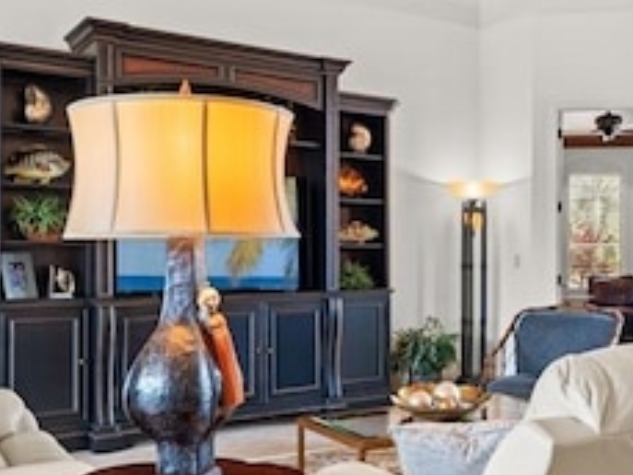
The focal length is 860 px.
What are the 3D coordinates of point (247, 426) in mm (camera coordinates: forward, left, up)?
(5541, 424, -1219)

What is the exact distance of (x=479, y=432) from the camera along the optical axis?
6.33ft

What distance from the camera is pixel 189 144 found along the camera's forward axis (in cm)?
169

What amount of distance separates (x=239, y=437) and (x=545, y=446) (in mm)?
3941

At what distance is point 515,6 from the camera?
6760 mm

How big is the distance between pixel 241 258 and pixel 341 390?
113 centimetres

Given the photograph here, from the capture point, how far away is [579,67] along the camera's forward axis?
6.42 metres

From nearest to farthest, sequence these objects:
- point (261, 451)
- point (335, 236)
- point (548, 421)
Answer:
point (548, 421)
point (261, 451)
point (335, 236)

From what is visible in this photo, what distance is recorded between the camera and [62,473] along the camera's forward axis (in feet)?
7.24

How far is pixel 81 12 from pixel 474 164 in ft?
10.8

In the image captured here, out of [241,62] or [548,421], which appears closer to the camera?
[548,421]

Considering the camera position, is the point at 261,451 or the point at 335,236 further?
the point at 335,236

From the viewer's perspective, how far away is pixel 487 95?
7092 millimetres

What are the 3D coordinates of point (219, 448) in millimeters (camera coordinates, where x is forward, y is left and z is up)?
(4908, 531, -1203)

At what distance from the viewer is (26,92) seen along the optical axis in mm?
5178

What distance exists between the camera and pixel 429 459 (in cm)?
195

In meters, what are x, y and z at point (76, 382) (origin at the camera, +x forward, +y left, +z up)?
(4.96, 1.34, -0.82)

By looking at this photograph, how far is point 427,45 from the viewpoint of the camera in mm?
6992

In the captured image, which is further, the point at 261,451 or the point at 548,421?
the point at 261,451

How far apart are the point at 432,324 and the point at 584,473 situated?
17.0ft

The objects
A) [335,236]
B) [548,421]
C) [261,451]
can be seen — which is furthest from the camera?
[335,236]

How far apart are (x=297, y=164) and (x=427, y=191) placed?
4.60 feet

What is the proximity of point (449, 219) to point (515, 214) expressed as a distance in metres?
0.59
